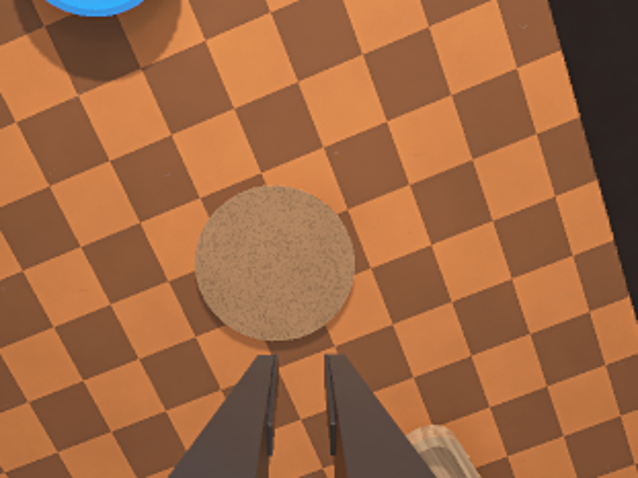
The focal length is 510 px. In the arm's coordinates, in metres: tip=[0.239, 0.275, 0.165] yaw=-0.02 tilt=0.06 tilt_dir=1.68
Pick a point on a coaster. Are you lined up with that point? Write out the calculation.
Coaster: pixel (273, 263)
Where the gripper would land: (302, 274)
Error right in the image: about -0.015 m
Error up in the image: about 0.006 m
Image right, in the arm's axes = (cos(yaw), sin(yaw)) = (cos(-0.02), sin(-0.02)) = (1.000, -0.020)
Image up, in the arm's axes = (-sin(yaw), cos(yaw)) = (0.020, 1.000)
Move = error right * image right + error up * image up = -0.015 * (1.000, -0.020) + 0.006 * (0.020, 1.000) = (-0.015, 0.006) m
Goal = tip + move = (0.239, 0.275) + (-0.015, 0.006) = (0.224, 0.281) m
Length of the move = sqrt((-0.015)^2 + 0.006^2) = 0.016 m
Lined up (within 0.02 m)? 0.016 < 0.02, so yes
